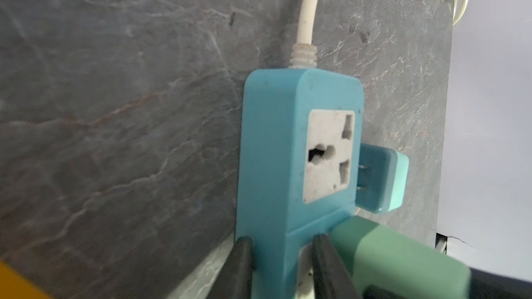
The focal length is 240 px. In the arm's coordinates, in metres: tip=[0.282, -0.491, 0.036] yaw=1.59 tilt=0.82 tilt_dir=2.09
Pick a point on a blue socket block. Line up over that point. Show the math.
Blue socket block: pixel (280, 222)
Spot straight below the gripper: (274, 251)
Error right in the picture ≈ -0.003 m
Error up in the picture ≈ 0.016 m
Picture right, in the arm's axes = (cos(yaw), sin(yaw)) = (cos(1.59), sin(1.59)) = (-0.019, 1.000)
Picture up, in the arm's axes = (-sin(yaw), cos(yaw)) = (-1.000, -0.019)
Move = error right × picture right + error up × picture up = -0.003 × (-0.019, 1.000) + 0.016 × (-1.000, -0.019) = (-0.016, -0.003) m
Target = tip + move = (0.282, -0.491) + (-0.016, -0.003) = (0.266, -0.494) m
Distance to move = √((-0.016)² + (-0.003)²) = 0.016 m
Lined up to begin with (within 0.02 m)? 0.016 < 0.02, so yes
